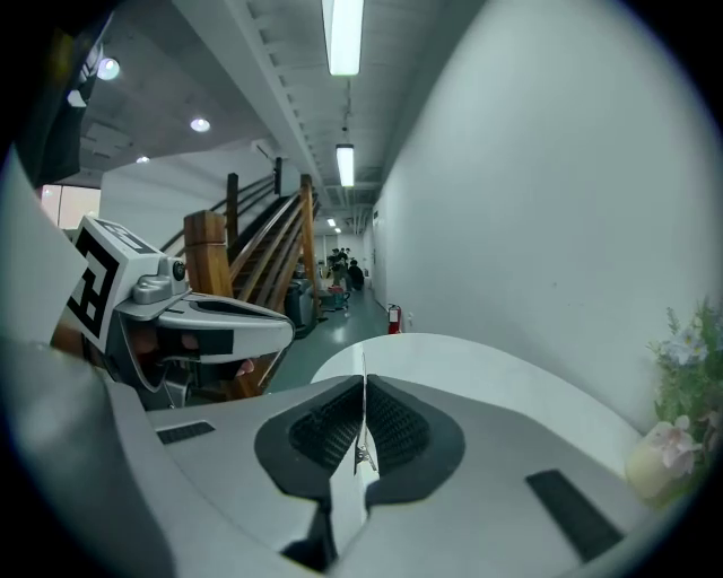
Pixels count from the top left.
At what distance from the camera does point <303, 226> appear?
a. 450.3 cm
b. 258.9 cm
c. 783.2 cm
b
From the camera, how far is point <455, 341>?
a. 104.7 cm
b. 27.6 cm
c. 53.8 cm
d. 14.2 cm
c
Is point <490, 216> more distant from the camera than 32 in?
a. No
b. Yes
a
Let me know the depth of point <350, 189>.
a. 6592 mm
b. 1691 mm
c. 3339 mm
c
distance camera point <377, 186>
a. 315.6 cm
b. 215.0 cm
a
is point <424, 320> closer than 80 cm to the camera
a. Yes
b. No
b
